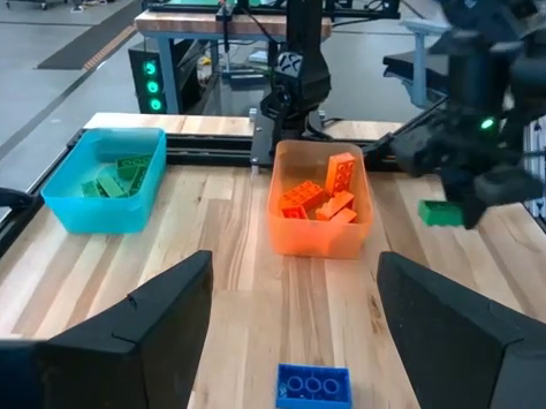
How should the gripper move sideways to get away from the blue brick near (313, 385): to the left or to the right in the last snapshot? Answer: left
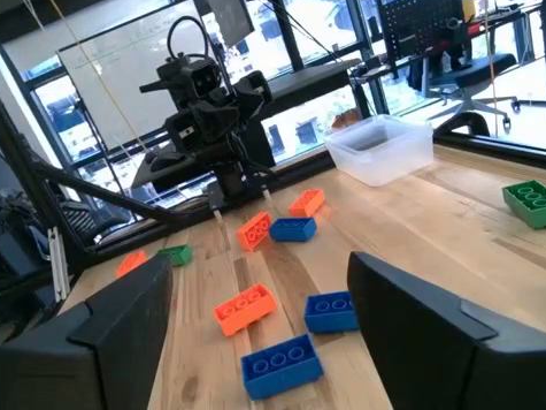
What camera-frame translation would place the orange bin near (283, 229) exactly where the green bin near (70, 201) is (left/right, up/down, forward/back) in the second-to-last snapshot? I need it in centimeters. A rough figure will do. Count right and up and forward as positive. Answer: [-27, 3, 2]
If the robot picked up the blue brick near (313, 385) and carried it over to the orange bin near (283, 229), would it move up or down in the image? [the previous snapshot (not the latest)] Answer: up
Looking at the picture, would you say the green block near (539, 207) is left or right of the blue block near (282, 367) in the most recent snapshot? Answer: right
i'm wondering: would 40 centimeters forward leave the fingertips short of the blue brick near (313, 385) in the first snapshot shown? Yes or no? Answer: no
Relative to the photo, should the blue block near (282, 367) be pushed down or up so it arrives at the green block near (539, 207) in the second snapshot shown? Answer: up
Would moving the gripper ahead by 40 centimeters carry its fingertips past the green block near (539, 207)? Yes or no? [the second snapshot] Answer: yes
